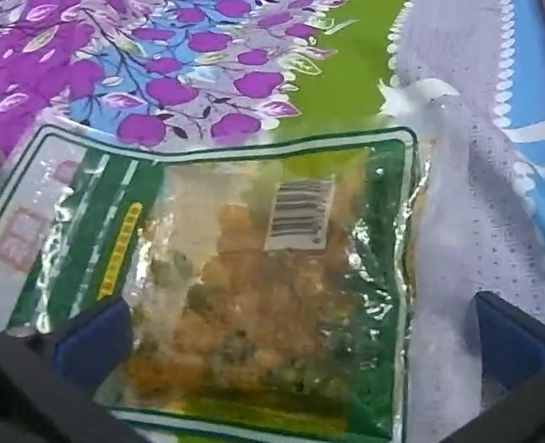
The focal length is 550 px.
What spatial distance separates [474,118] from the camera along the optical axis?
0.20 metres

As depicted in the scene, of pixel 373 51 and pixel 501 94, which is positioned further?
pixel 373 51

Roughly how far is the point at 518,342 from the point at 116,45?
22.3 centimetres

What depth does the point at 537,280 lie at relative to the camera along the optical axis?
0.15 meters

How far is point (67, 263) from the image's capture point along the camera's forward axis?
16.2 centimetres

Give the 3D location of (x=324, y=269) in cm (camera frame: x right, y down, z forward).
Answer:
(1.4, 1.3, 14.8)

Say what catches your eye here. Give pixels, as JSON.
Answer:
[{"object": "green snack bag", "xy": [230, 271]}]

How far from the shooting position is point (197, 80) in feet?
0.78

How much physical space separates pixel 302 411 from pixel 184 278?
2.02 inches

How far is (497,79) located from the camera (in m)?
0.23

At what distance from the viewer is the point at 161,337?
146 millimetres

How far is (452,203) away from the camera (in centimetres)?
18.1

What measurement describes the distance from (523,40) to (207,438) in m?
0.24

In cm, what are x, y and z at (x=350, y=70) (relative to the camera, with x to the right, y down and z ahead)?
(3.6, -6.9, 24.1)

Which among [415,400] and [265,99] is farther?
[265,99]

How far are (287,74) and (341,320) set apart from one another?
136mm

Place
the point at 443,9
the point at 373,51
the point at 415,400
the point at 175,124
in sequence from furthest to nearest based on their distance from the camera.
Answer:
the point at 443,9 → the point at 373,51 → the point at 175,124 → the point at 415,400

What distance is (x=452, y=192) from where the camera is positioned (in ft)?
0.61
